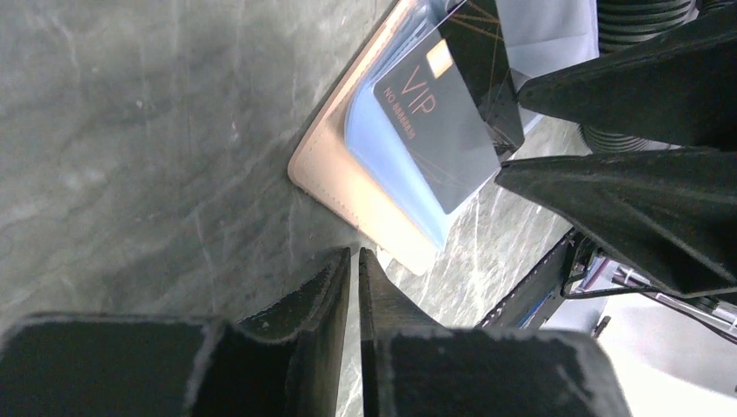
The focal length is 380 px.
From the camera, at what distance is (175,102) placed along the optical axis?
89 millimetres

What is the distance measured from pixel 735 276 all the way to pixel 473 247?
5.12 inches

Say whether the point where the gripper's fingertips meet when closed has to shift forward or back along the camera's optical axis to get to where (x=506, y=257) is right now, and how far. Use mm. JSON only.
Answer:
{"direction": "forward", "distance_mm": 135}

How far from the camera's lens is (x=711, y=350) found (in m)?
0.911

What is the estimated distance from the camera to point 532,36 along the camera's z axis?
0.495ft

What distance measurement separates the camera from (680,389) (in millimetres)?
913

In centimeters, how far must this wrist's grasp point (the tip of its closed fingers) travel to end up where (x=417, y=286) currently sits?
6.9

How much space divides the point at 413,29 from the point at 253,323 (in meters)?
0.104

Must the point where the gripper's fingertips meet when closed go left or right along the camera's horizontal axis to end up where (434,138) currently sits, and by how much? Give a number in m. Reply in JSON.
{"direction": "right", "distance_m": 0.033}

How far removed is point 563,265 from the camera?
412 millimetres

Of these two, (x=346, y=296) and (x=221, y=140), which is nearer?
(x=221, y=140)

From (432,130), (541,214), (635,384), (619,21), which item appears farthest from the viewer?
(635,384)

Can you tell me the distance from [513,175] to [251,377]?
122 millimetres

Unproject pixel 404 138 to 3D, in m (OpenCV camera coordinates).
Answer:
(0.014, -0.027, 0.138)

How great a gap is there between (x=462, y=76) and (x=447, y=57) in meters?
0.011

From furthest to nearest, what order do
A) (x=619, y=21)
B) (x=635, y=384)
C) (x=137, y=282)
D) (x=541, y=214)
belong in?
1. (x=635, y=384)
2. (x=541, y=214)
3. (x=619, y=21)
4. (x=137, y=282)

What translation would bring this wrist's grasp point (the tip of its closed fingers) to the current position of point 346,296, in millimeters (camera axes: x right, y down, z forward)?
(-2, 17, 3)

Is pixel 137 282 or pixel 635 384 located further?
pixel 635 384

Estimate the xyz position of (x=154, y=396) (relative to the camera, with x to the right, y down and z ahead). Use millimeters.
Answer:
(-17, 15, 30)

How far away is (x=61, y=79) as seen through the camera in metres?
0.074

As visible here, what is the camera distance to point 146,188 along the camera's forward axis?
0.301 feet

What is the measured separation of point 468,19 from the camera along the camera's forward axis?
12.7 centimetres

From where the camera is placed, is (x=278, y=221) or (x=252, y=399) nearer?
(x=252, y=399)

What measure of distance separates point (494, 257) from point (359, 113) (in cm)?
18.5

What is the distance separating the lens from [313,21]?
10.6 centimetres

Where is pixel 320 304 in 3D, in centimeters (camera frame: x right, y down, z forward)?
(-1.1, 2.2, 8.9)

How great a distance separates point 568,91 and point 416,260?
0.324 feet
